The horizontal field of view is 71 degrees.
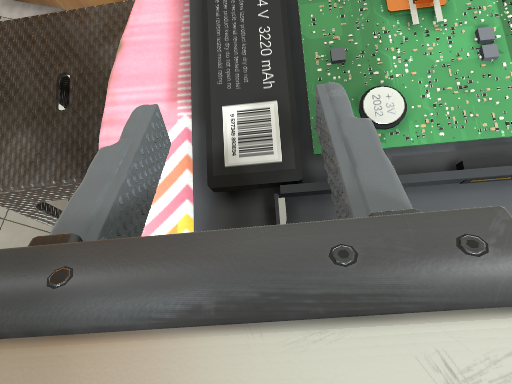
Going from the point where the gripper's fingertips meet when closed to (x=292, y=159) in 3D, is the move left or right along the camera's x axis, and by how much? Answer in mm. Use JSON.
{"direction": "right", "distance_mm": 25}

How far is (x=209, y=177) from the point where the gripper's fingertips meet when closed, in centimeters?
3.9

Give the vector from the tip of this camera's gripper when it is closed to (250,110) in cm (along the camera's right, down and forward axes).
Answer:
(0.4, -1.0, 3.2)

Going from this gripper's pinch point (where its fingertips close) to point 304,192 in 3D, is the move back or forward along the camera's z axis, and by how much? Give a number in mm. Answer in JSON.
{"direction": "forward", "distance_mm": 22}

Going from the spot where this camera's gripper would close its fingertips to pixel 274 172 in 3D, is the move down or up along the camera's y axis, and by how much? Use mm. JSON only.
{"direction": "down", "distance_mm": 22}

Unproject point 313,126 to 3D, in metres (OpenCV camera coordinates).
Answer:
(0.029, -0.033, 0.183)

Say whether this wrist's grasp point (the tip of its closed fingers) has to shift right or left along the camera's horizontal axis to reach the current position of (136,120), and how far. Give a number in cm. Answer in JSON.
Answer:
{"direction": "left", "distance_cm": 3.8}

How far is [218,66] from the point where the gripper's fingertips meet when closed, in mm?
54

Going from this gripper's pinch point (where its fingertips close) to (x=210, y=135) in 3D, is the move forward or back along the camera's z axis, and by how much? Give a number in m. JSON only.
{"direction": "forward", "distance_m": 0.032}

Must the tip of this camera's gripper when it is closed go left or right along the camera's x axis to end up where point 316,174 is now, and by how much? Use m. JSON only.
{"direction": "right", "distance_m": 0.037}

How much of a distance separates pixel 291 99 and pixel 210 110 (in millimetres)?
41

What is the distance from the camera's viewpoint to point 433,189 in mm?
172

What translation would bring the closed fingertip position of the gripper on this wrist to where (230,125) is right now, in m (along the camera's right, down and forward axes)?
(-0.006, -0.002, 0.032)

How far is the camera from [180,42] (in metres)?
0.22

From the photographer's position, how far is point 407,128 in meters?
0.18

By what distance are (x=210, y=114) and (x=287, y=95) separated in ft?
0.13

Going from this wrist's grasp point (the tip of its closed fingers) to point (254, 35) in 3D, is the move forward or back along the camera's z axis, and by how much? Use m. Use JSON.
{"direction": "forward", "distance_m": 0.042}

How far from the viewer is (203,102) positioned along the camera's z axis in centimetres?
19.6

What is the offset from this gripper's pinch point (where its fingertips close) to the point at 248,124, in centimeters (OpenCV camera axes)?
(0.3, -0.2, 3.1)

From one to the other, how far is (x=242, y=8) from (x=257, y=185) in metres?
0.10
